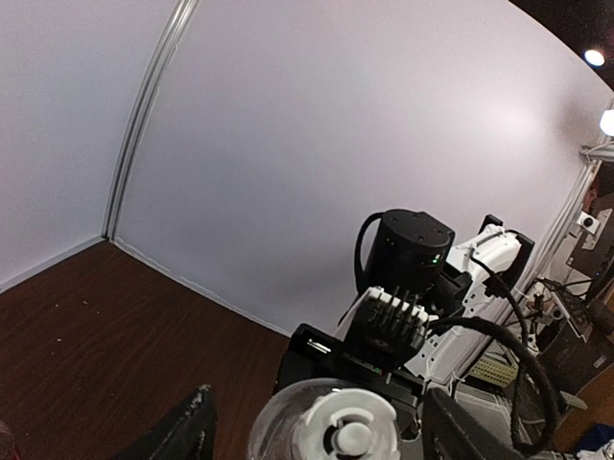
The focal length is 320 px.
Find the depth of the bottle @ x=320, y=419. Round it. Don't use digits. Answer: Nine centimetres.
